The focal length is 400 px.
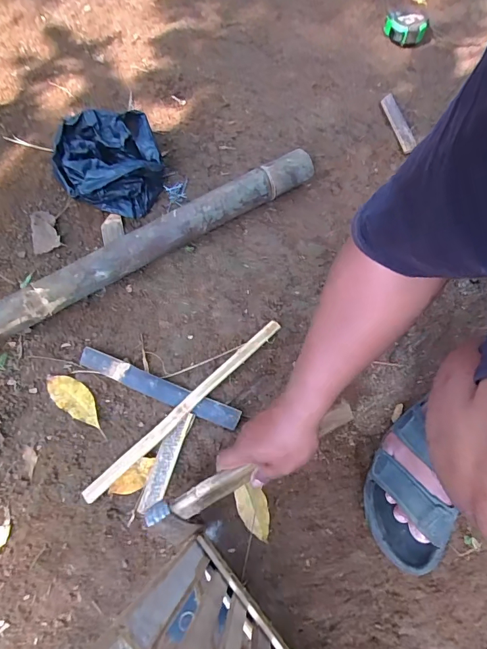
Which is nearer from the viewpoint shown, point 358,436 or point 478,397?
point 478,397

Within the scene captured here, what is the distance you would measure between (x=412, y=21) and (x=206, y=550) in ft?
3.398

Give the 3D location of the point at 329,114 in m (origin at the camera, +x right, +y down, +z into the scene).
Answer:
(0.164, -0.401, 0.762)

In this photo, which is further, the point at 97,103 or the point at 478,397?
the point at 97,103

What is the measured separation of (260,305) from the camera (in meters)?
0.634

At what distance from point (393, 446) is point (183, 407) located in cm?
28.7

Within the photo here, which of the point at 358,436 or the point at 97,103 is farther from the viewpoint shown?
the point at 97,103

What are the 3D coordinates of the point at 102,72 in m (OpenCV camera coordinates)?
(-0.279, -0.501, 0.794)

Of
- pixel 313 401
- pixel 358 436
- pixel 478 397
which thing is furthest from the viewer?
pixel 358 436

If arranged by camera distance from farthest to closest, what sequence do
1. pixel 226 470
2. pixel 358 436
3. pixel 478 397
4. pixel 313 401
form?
pixel 358 436, pixel 226 470, pixel 313 401, pixel 478 397

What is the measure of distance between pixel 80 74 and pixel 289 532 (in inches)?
35.14

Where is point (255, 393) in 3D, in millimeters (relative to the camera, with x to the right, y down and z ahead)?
(17, 101, 590)

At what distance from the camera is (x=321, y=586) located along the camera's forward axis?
509 millimetres

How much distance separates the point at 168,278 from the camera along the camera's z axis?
0.642m

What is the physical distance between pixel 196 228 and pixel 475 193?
0.484 metres

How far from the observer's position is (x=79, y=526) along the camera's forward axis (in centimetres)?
52.0

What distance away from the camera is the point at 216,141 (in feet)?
2.412

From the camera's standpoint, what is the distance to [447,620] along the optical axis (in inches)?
19.56

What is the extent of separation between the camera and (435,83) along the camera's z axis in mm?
803

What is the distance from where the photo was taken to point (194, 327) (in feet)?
2.018

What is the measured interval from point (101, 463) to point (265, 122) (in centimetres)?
65.7

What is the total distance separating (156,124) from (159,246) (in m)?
0.310

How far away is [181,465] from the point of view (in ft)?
1.804
